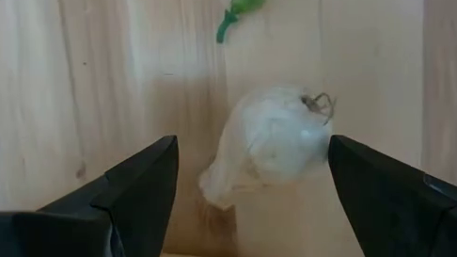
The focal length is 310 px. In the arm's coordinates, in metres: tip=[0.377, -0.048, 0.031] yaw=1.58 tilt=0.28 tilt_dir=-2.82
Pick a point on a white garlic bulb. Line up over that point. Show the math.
White garlic bulb: pixel (270, 144)
Where the gripper would land: (254, 151)
Error right in the image ≈ 0.006 m
Error up in the image ≈ 0.003 m
Image right, in the arm's axes = (cos(yaw), sin(yaw)) = (cos(1.58), sin(1.58)) = (-0.009, 1.000)
Image up, in the arm's axes = (-sin(yaw), cos(yaw)) = (-1.000, -0.009)
Move = error right · image right + error up · image up = 0.006 · (-0.009, 1.000) + 0.003 · (-1.000, -0.009) = (-0.003, 0.006) m
Goal = tip + move = (0.377, -0.048) + (-0.003, 0.006) = (0.374, -0.042) m
Distance to move = √((-0.003)² + 0.006²) = 0.007 m
Already lined up (within 0.02 m)? 0.007 < 0.02, so yes
